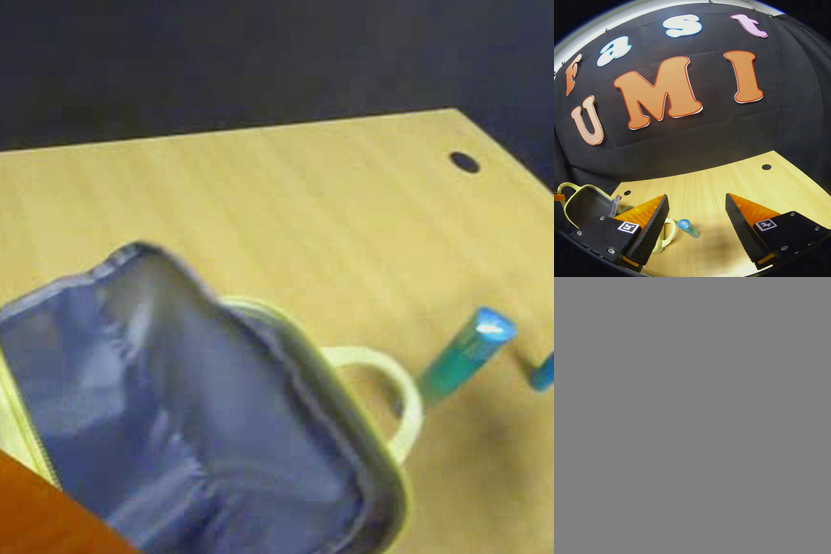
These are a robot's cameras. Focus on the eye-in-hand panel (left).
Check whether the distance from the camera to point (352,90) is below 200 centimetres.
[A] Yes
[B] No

A

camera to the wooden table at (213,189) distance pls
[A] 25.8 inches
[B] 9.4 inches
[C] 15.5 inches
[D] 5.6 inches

A

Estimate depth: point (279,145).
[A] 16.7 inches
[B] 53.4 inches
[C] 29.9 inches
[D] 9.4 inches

C

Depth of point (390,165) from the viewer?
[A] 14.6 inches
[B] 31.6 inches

B

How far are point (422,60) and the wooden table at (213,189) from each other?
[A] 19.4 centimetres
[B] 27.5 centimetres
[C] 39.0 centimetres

C

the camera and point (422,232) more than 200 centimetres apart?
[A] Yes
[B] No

B

